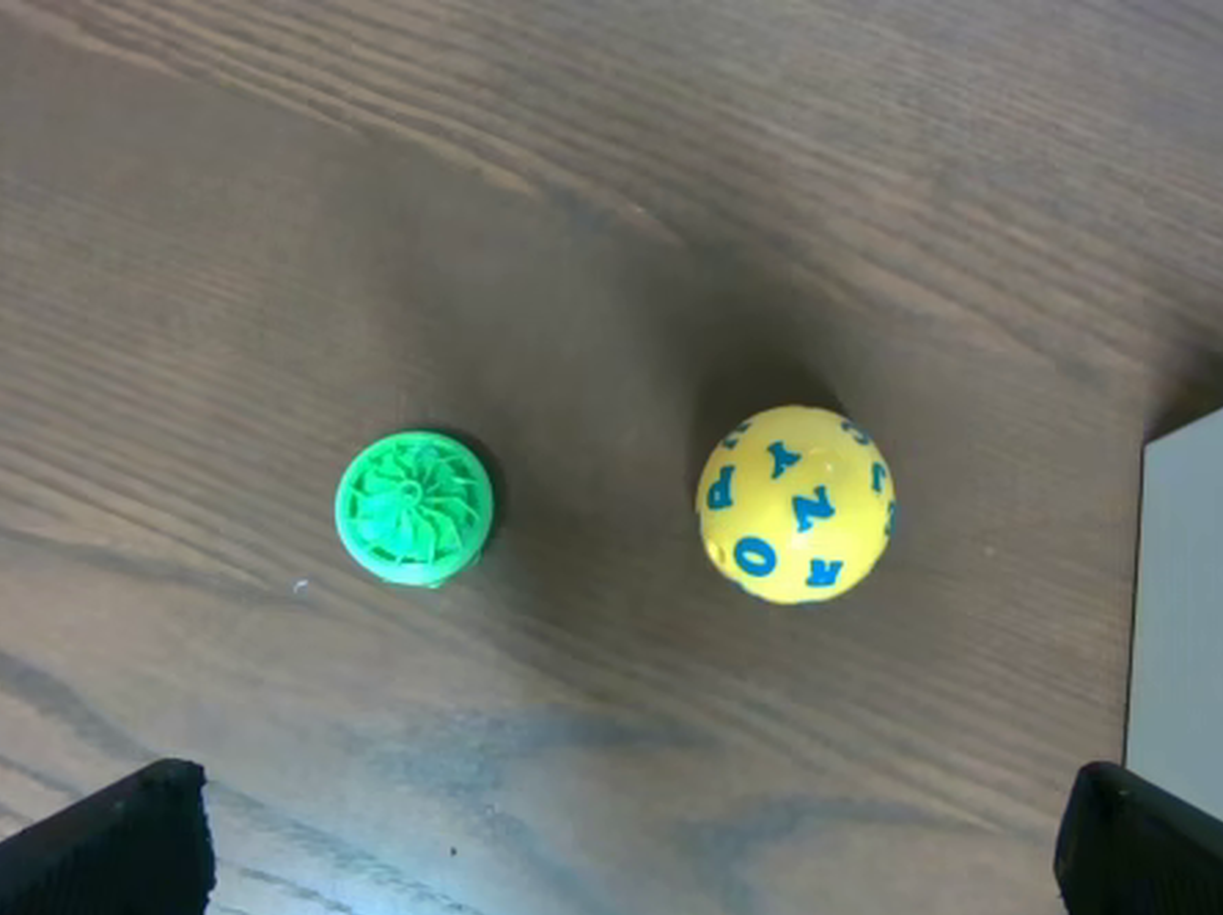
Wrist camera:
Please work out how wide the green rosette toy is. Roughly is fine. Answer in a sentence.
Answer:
For the green rosette toy, the width is 51 mm.
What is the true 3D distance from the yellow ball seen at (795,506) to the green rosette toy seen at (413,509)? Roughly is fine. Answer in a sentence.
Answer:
Measured in 3D, the distance from the yellow ball to the green rosette toy is 123 mm.
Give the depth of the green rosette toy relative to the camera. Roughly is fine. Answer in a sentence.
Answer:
The camera is separated from the green rosette toy by 293 mm.
